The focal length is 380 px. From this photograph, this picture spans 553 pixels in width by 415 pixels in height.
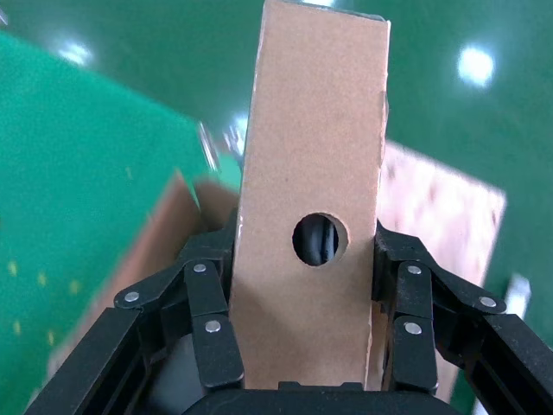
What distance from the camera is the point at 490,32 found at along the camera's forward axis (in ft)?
2.278

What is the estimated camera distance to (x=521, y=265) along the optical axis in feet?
2.067

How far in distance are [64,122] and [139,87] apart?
5.28 inches

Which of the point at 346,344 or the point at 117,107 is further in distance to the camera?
the point at 117,107

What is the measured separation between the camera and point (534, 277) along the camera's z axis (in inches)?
24.70

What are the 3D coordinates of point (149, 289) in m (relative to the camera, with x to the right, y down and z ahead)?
(-0.036, 0.023, 0.108)

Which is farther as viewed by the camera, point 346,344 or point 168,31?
point 168,31

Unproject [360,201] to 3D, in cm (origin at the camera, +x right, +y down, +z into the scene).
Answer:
(3.0, -0.2, 13.6)

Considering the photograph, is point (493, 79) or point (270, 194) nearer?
point (270, 194)

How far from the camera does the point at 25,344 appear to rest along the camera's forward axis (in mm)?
536

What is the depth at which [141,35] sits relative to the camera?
671 mm

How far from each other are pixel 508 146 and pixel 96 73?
734 mm

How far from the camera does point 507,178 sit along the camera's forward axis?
65.1cm

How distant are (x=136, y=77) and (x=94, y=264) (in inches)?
12.80

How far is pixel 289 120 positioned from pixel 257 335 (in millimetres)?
76

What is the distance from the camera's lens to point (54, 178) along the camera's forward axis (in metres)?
0.595

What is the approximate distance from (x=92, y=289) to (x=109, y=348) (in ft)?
1.760

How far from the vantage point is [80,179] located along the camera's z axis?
0.596m

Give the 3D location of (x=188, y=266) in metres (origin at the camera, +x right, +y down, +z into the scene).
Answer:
(-0.027, 0.018, 0.117)

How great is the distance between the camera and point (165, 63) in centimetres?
66.3

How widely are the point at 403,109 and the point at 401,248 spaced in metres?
0.598
